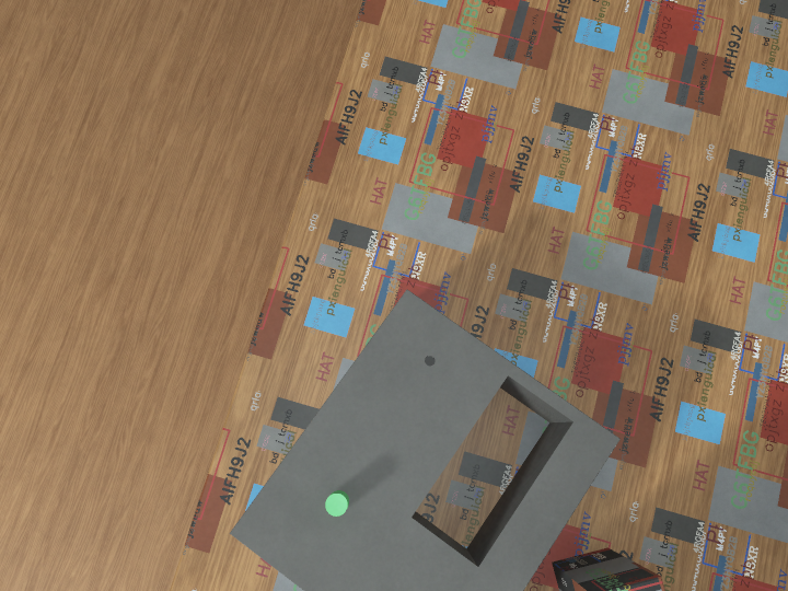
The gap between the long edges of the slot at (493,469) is 2.2 inches.
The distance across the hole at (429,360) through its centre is 0.3 inches.
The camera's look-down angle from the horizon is 79 degrees.
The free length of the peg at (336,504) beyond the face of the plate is 0.9 inches.
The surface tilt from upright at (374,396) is 90 degrees.
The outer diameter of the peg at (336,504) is 0.6 inches.
